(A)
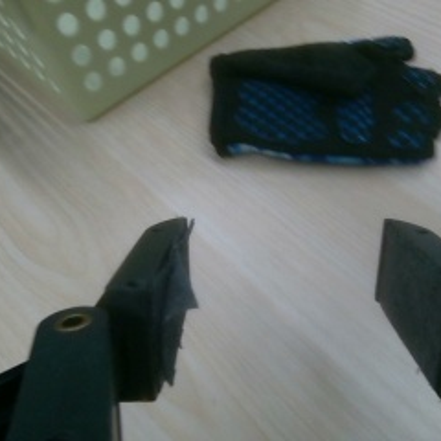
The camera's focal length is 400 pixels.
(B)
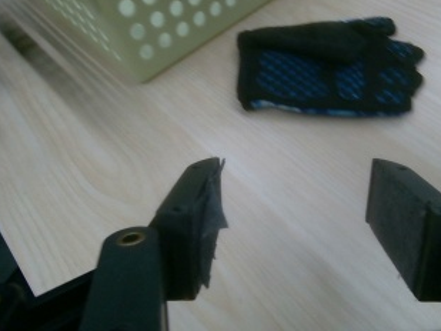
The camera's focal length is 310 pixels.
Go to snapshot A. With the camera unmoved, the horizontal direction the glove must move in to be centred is left.
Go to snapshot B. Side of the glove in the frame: right.
